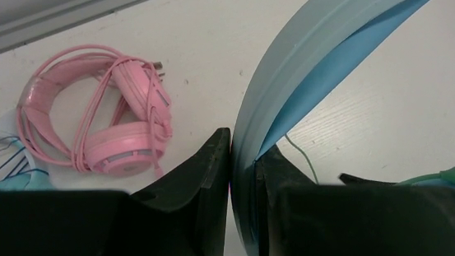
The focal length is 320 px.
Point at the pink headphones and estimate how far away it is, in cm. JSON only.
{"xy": [123, 149], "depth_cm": 38.6}
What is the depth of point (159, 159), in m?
0.48
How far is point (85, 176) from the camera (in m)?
0.47
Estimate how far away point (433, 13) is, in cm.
60.7
